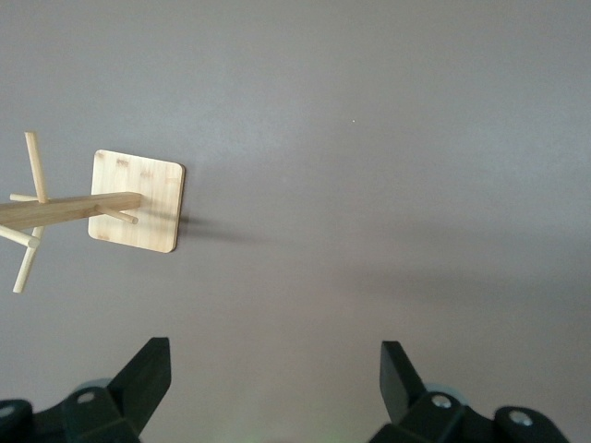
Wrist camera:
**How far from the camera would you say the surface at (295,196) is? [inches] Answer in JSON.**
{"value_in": 24.2}

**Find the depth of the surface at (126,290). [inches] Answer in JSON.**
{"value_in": 26.1}

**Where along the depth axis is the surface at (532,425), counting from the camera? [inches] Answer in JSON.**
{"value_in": 3.6}

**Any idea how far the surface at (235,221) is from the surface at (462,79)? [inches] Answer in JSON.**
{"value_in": 17.4}

